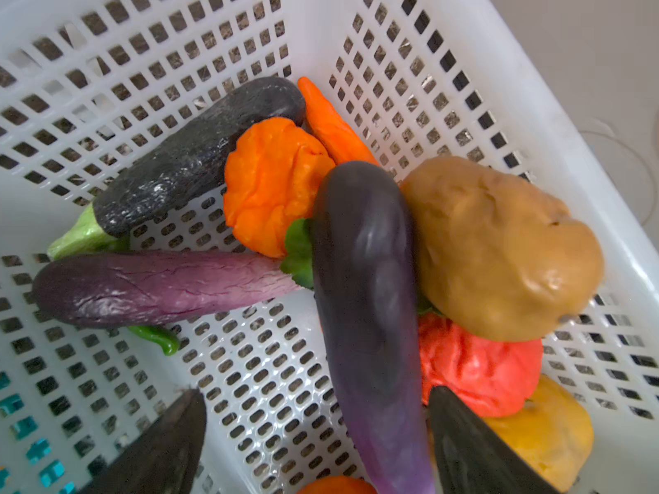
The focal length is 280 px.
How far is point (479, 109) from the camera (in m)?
0.129
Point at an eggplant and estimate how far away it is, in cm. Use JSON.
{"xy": [360, 229], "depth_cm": 10.5}
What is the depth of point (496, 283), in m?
0.095
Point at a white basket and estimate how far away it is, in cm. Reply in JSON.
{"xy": [423, 69], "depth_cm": 14.0}
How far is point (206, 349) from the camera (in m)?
0.187
